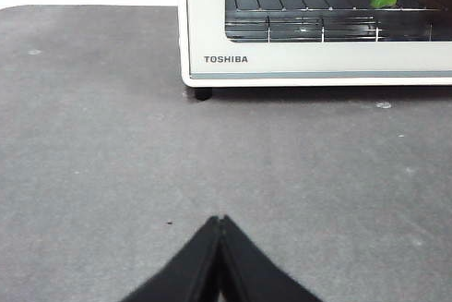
Q: Is the target, the cream oven, left or right of where the fingers are?
A: right
Q: How far must I push the gripper forward so the fingertips line up with the cream oven (inches)?
A: 11.1 inches
